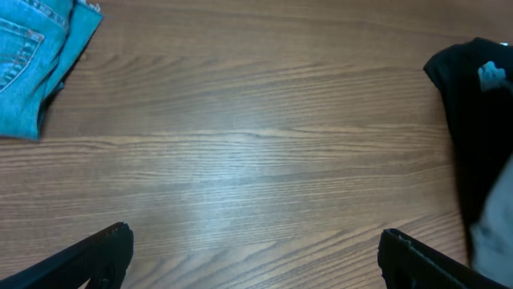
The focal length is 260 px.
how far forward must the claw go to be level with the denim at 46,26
Around 276 mm

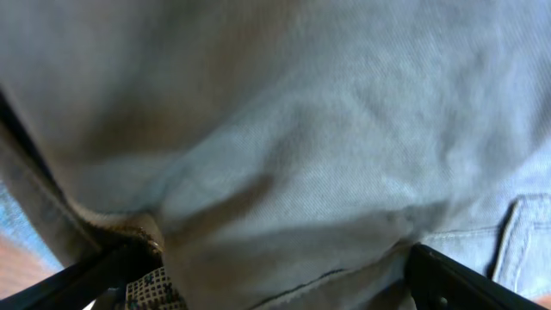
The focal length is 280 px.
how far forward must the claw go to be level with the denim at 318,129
Around 7 mm

